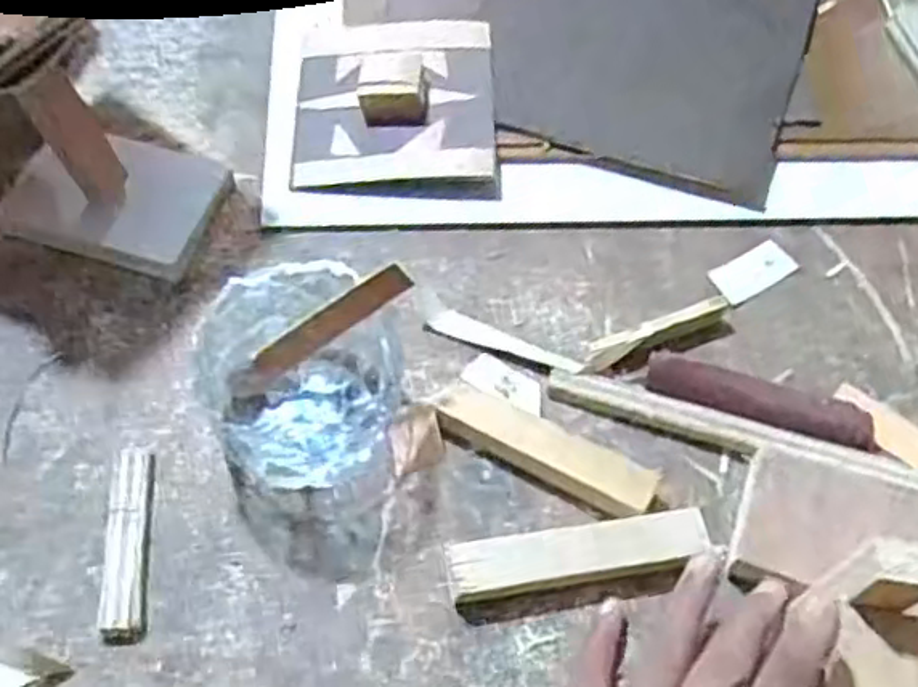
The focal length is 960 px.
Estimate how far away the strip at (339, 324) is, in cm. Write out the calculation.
Endpoints: (255, 373), (405, 271)
Real size ≈ 8.0 cm
Apparent size = sqrt((405 - 255)^2 + (373 - 271)^2) = 181 px
Depth = focal length * real size / apparent size = 960 * 8.0 / 181 = 42.4 cm
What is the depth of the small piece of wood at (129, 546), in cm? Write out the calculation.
Endpoints: (132, 448), (120, 644)
Real size ≈ 8.3 cm
Apparent size = sqrt((132 - 120)^2 + (644 - 448)^2) = 196 px
Depth = focal length * real size / apparent size = 960 * 8.3 / 196 = 40.7 cm
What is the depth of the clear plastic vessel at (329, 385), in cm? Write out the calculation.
Endpoints: (295, 263), (295, 490)
Real size ≈ 10.1 cm
Apparent size = 490 - 263 = 227 px
Depth = focal length * real size / apparent size = 960 * 10.1 / 227 = 42.7 cm
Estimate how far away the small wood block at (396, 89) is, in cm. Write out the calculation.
Endpoints: (392, 52), (392, 126)
Real size ≈ 4.1 cm
Apparent size = 126 - 52 = 74 px
Depth = focal length * real size / apparent size = 960 * 4.1 / 74 = 53.2 cm
